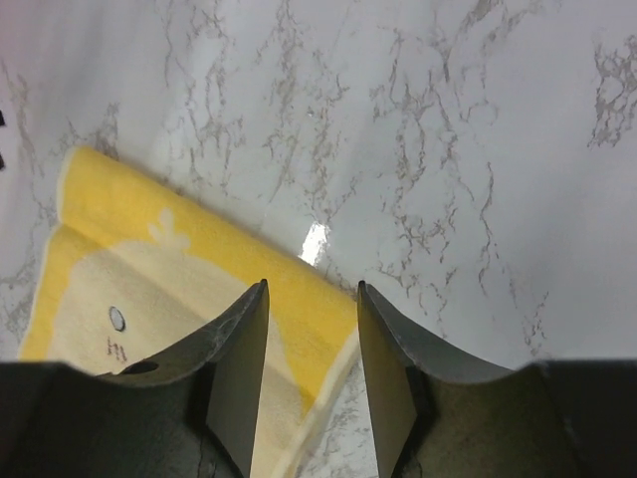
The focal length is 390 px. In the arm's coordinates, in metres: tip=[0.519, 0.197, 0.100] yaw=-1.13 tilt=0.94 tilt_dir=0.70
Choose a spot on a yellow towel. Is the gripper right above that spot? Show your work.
Yellow towel: at (137, 258)
Going straight down, the gripper lands at: (359, 279)
Offset right in the picture ≈ -0.167 m
Offset up in the picture ≈ 0.011 m
Picture right, in the arm's axes = (cos(yaw), sin(yaw)) = (cos(-1.13), sin(-1.13)) = (0.427, -0.904)
Picture up, in the arm's axes = (-sin(yaw), cos(yaw)) = (0.904, 0.427)
Move = offset right × picture right + offset up × picture up = -0.167 × (0.427, -0.904) + 0.011 × (0.904, 0.427) = (-0.061, 0.156) m
Target = tip + move = (0.519, 0.197) + (-0.061, 0.156) = (0.458, 0.353) m
Length of the move = √((-0.061)² + 0.156²) = 0.168 m
Lined up (within 0.02 m)? 0.168 ≥ 0.02, so no
